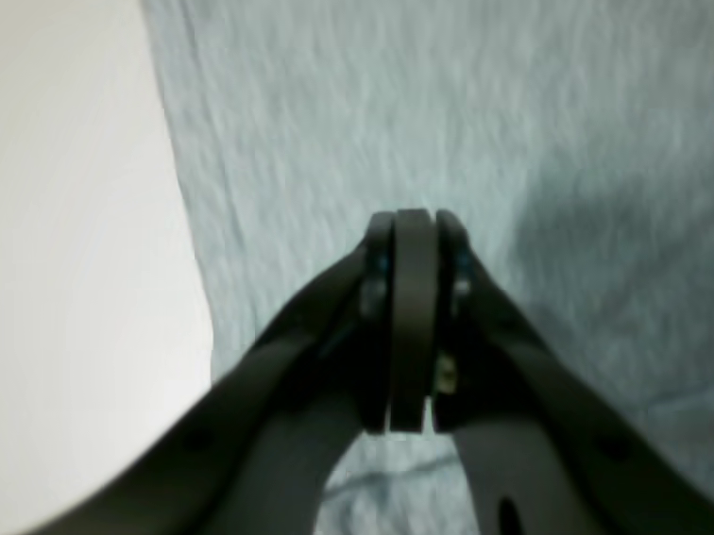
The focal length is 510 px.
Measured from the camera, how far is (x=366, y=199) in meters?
0.19

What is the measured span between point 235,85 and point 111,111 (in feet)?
0.18

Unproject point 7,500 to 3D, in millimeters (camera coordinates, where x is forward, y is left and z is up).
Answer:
(215, 136, -92)

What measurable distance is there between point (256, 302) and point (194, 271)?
2.9 cm

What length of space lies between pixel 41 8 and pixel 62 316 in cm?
13.2

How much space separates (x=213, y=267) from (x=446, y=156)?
9.9cm

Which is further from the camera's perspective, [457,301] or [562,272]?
[562,272]

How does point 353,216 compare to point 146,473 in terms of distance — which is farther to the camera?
point 353,216

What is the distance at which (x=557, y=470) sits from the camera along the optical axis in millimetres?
60

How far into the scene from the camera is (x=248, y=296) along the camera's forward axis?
0.20m

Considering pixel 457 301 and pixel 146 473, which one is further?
pixel 457 301

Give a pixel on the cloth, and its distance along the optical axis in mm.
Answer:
(604,117), 177 mm

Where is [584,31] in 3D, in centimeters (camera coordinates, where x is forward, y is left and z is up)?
(18.0, -8.4, 8.7)

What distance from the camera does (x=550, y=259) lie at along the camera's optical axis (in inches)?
6.95

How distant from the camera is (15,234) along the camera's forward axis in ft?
0.74

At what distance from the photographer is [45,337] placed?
21.9cm

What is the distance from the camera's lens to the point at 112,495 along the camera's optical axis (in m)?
0.06

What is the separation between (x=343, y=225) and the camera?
0.640 ft
